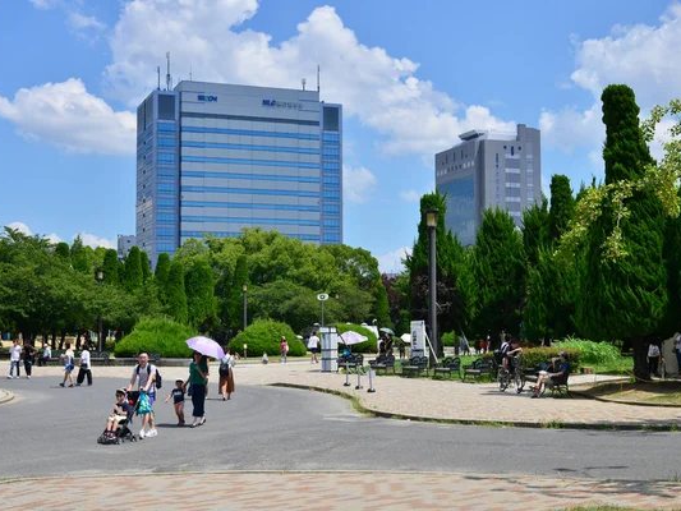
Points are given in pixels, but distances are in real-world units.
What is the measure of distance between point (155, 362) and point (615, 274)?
30.3m

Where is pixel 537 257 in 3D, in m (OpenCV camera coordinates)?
(10.39, 0.10, 45.70)

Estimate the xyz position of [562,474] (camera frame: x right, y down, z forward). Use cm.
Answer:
(282, 278, 1096)

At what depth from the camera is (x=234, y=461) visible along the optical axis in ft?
41.7

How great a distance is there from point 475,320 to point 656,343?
71.6 feet

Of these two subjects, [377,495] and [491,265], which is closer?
[377,495]

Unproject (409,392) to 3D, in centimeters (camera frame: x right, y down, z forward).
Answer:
(207, 412, 2596)

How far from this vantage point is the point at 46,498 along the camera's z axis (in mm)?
9712

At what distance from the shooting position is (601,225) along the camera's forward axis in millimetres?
24072

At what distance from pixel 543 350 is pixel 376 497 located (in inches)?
884

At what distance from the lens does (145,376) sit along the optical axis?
667 inches

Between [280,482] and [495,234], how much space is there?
38.7 metres

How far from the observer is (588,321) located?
24.7 metres

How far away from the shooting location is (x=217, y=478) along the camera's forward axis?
36.2 feet

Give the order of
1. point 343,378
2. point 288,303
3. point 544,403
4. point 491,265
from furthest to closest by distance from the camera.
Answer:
point 288,303, point 491,265, point 343,378, point 544,403

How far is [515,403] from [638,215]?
20.8 feet

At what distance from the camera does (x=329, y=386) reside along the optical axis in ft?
99.4

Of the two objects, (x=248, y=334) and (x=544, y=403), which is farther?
(x=248, y=334)

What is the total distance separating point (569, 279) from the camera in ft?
126

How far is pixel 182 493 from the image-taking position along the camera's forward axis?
990cm

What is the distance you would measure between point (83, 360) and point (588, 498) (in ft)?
93.3

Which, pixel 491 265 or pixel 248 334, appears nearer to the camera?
pixel 491 265

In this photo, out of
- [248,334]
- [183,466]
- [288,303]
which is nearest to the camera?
[183,466]
